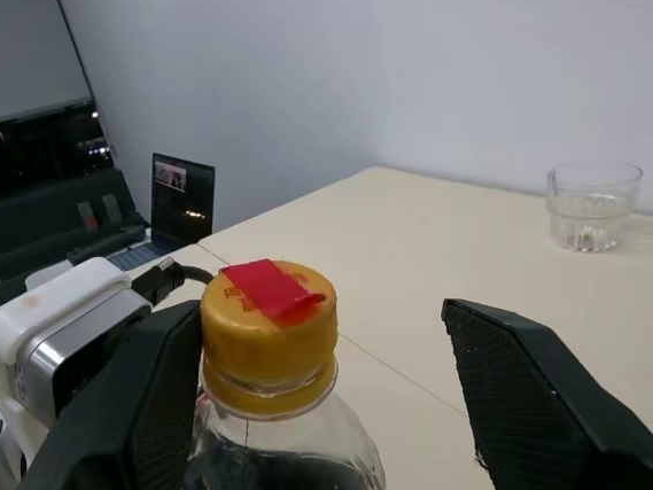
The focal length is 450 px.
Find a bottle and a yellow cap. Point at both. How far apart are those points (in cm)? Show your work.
Bottle: pixel (284, 471), depth: about 10.0 cm
Yellow cap: pixel (266, 371), depth: about 8.7 cm
Difference in the image plane: about 2.6 cm
Depth difference = 10.0 - 8.7 = 1.3 cm
Total distance = sqrt(difference in the image plane^2 + depth difference^2) = sqrt(2.6^2 + 1.3^2) = 2.9 cm
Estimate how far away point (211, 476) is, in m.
0.106
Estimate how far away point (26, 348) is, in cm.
12.3
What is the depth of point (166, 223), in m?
0.961
